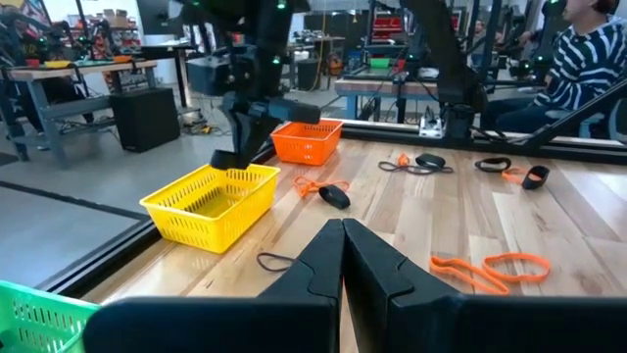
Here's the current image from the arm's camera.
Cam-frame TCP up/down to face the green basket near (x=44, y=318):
Down.
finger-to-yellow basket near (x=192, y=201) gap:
14.7 inches.
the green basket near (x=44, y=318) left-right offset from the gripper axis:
Left 8.4 inches.
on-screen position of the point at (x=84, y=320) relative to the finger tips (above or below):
Below.
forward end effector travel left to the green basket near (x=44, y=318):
3.5 inches.
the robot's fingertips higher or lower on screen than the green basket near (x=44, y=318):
Higher.
